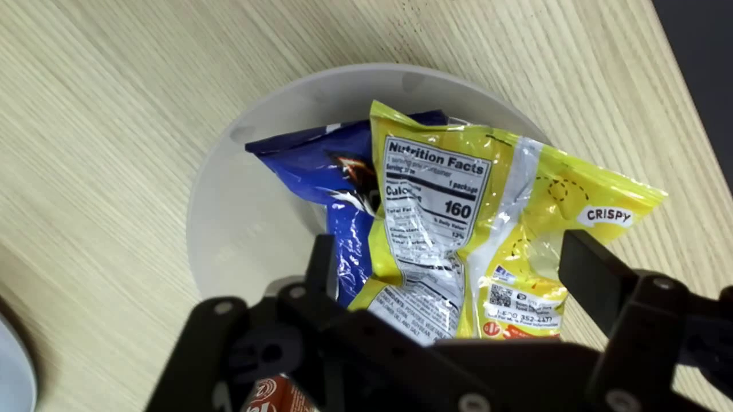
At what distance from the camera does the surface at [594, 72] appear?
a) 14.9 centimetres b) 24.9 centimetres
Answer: b
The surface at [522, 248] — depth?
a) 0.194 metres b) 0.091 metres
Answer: a
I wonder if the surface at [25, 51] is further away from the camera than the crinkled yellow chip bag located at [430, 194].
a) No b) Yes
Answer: b
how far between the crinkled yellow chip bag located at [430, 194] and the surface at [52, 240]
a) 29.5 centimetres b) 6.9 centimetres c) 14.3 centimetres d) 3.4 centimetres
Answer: a
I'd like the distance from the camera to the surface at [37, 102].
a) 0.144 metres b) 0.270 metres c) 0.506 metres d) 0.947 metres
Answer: b
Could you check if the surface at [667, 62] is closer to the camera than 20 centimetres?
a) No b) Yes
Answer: a
